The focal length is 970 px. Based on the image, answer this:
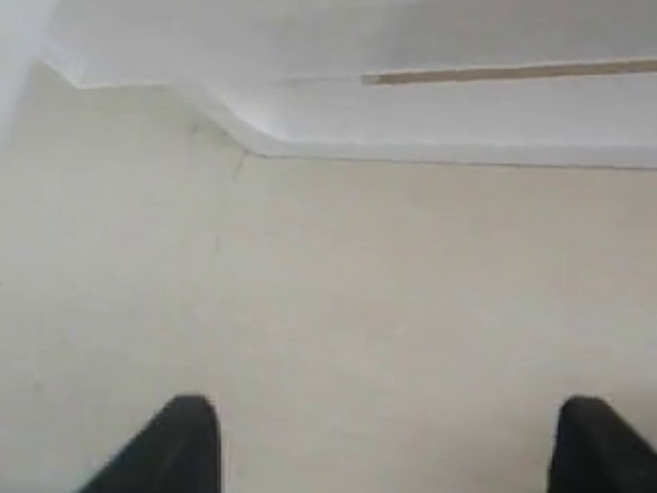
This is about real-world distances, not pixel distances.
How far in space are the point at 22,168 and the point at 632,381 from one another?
318 millimetres

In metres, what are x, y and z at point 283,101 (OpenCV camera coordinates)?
(-0.015, -0.047, 0.317)

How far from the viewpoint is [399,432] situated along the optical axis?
25.0 cm

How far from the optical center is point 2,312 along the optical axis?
0.401 meters

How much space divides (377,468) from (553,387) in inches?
2.02

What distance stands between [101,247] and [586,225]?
0.663 ft

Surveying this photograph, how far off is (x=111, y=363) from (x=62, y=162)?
0.124 meters

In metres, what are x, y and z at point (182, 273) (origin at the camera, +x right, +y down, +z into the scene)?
(-0.050, 0.009, 0.340)

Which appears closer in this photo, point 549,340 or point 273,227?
point 549,340

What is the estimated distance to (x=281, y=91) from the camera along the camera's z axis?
0.313m

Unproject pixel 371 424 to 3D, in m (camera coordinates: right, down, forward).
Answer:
(0.012, 0.047, 0.257)

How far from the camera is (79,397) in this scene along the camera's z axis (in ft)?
1.123

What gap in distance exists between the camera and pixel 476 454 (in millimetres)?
233

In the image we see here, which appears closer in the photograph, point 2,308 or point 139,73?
point 139,73

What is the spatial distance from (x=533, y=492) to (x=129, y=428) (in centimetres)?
22.8

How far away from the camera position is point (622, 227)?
0.781 ft

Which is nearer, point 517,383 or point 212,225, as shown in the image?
point 517,383

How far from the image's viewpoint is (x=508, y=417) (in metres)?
0.232

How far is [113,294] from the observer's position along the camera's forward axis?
0.358 meters

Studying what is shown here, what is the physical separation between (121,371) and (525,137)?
6.26 inches

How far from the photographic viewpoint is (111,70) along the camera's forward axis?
11.44 inches
